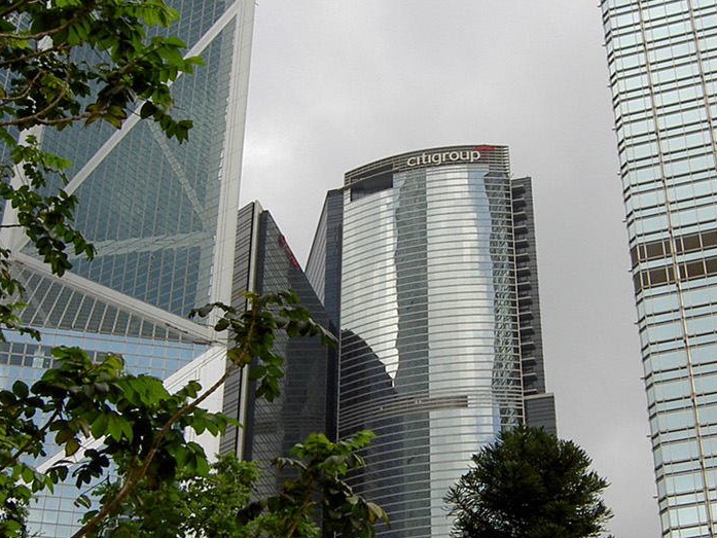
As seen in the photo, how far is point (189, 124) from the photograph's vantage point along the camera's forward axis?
6.41 m

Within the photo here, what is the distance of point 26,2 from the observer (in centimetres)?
602

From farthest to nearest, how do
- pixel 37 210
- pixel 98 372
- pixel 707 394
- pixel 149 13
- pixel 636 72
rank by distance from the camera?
pixel 636 72, pixel 707 394, pixel 37 210, pixel 149 13, pixel 98 372

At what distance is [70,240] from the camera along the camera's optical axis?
715 cm

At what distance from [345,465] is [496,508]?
16.7 meters

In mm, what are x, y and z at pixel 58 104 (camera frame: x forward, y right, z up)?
(6863, -1842, 1005)

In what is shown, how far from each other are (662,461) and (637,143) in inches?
940

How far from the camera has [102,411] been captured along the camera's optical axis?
5173 millimetres

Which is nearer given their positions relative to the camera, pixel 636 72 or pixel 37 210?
pixel 37 210

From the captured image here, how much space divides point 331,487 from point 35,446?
172cm

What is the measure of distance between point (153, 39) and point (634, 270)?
70.2 metres

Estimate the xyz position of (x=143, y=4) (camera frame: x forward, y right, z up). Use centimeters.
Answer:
(631, -121, 149)

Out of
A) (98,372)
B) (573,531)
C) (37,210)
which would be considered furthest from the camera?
(573,531)

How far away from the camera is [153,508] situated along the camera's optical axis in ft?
19.5

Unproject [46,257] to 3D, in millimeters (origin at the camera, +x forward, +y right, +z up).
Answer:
(7591, -2136, 69)

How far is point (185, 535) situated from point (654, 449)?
53.3 meters

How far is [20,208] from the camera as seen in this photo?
7608mm

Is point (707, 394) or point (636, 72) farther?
point (636, 72)

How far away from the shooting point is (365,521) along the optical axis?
5.88 meters

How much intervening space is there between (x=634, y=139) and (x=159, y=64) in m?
74.5

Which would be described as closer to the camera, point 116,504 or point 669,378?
point 116,504

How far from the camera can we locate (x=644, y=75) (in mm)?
79213

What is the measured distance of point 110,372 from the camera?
208 inches
